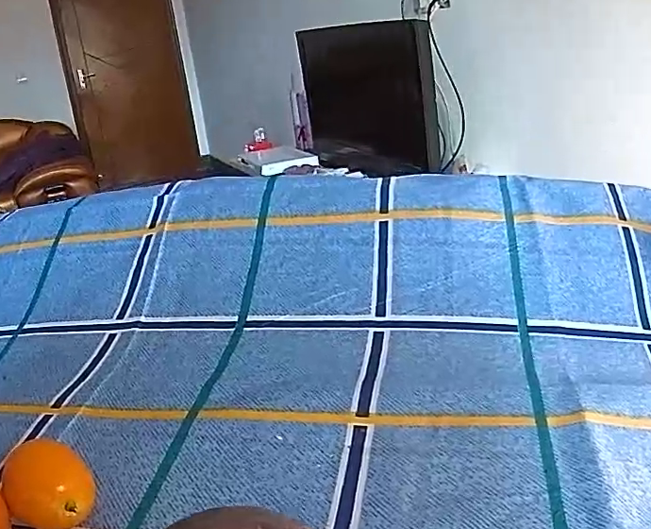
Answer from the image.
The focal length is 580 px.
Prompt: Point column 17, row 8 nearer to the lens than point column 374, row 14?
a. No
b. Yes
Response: a

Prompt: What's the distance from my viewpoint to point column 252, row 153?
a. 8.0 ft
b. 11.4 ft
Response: a

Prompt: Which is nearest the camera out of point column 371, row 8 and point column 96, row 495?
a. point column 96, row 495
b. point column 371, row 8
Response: a

